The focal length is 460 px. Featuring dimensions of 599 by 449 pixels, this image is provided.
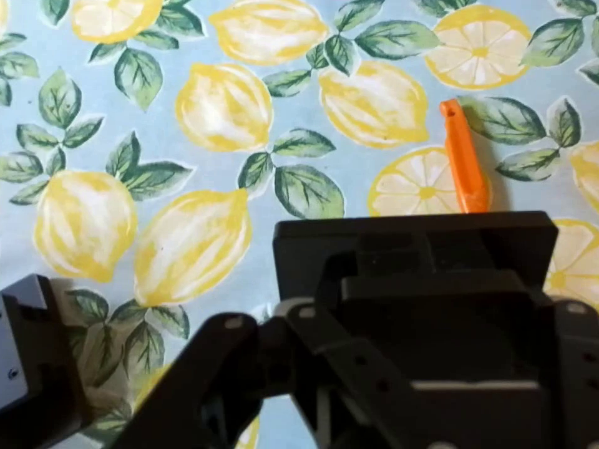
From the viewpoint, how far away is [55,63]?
37.8 centimetres

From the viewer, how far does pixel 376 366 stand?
0.300 feet

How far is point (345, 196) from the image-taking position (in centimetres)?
30.3

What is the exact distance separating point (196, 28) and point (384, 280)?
31.0 cm

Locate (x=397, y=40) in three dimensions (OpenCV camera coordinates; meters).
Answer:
(0.074, -0.139, 0.340)

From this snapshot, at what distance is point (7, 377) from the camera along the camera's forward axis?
246 millimetres

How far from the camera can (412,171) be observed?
0.303 meters

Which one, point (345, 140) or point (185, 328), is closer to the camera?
point (185, 328)

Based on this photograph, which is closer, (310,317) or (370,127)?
(310,317)

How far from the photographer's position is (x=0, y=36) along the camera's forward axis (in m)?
0.396

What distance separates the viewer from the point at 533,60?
12.53 inches

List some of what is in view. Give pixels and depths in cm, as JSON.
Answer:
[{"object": "dark block", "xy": [413, 225], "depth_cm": 16.0}]

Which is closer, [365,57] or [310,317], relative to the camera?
[310,317]

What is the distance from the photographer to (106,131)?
1.145 feet

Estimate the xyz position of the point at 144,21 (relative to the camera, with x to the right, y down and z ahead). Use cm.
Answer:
(-12.3, -16.3, 37.9)

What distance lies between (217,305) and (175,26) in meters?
0.228

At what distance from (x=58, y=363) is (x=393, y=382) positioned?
0.819ft

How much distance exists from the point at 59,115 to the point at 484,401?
0.367m
